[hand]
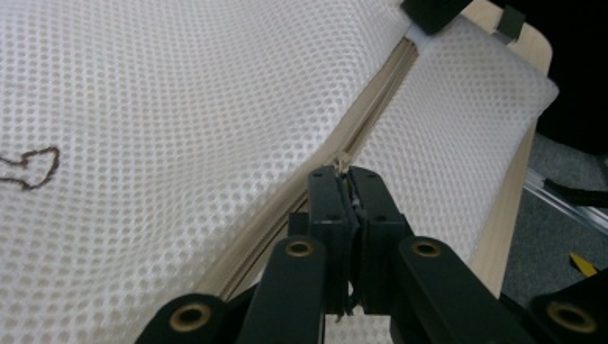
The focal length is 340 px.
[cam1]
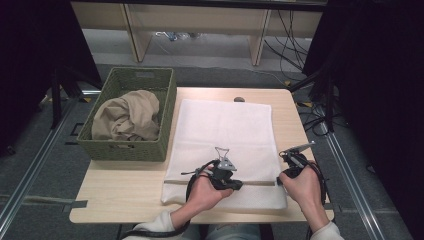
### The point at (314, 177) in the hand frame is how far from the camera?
106 mm.

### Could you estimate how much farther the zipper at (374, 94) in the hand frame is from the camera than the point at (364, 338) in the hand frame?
52 mm.

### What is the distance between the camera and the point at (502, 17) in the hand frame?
285 mm.

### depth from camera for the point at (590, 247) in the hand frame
1034 mm.

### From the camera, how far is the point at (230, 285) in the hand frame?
102 mm.

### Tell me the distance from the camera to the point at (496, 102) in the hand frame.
193 mm.

